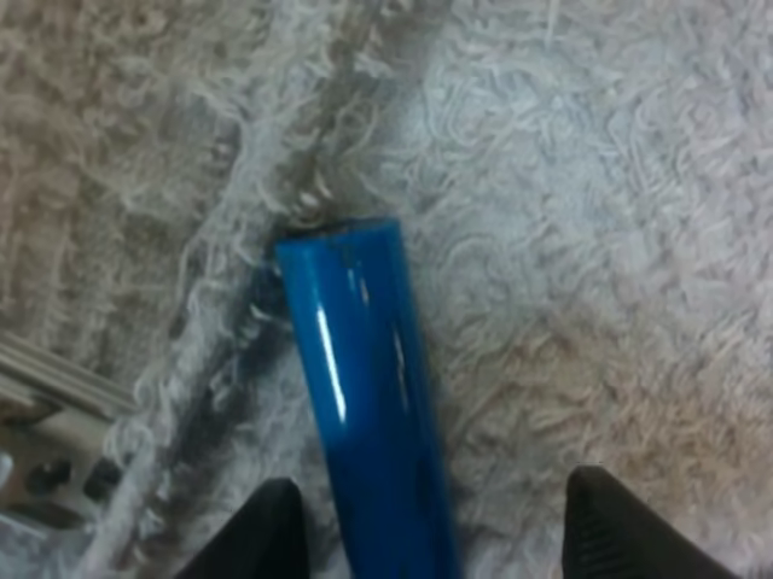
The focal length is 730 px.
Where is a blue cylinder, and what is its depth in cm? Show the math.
Position in the image: (344, 272)
Edge pixels: (315, 417), (427, 395)
Size in pixels = sqrt((427 - 315)**2 + (417 - 395)**2) = 114 px
Real size ~ 1.7 cm
Depth = focal length * real size / size in pixels = 730 * 1.7 / 114 = 10.9 cm
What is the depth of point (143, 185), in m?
0.108
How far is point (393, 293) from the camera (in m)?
0.103
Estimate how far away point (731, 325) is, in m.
0.120
